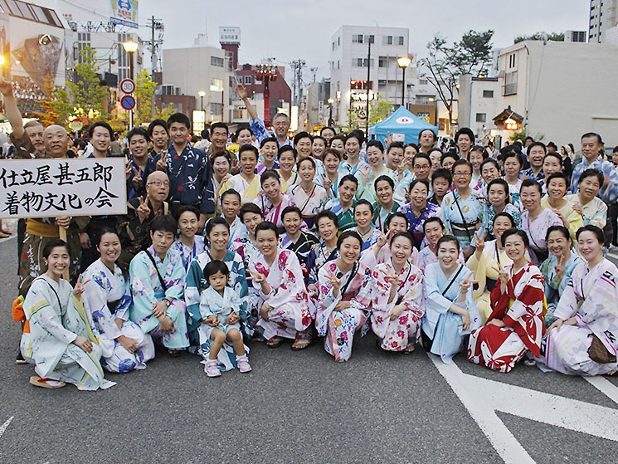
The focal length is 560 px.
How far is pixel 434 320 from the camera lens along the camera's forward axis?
5072 millimetres

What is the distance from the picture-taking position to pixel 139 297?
4.88m

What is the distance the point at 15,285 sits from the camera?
23.6ft

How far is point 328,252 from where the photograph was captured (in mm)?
5535

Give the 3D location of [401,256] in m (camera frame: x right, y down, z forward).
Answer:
(0.84, 0.22, 5.10)

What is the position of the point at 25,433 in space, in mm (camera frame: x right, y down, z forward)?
(-1816, 1290, 3610)

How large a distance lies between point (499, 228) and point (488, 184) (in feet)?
2.93

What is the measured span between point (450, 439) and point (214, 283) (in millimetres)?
2311

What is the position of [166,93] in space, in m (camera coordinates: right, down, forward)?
(-13.65, -13.26, 54.04)

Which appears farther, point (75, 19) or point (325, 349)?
point (75, 19)

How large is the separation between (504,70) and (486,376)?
3264 cm

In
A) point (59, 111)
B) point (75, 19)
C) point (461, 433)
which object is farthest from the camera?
point (75, 19)

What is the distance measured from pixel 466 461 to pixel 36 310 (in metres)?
3.20

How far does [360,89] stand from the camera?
54.6 m

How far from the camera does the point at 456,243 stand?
505 centimetres

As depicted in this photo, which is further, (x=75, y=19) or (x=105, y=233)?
(x=75, y=19)

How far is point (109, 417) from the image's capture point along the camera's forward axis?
12.6ft

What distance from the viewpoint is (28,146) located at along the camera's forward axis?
5.73m

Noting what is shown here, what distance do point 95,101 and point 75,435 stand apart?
31.5 meters

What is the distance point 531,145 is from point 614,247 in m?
3.65

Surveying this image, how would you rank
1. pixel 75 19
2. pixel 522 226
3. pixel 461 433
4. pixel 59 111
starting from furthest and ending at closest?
pixel 75 19, pixel 59 111, pixel 522 226, pixel 461 433

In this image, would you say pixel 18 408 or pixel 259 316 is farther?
pixel 259 316

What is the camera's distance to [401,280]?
5.14 m
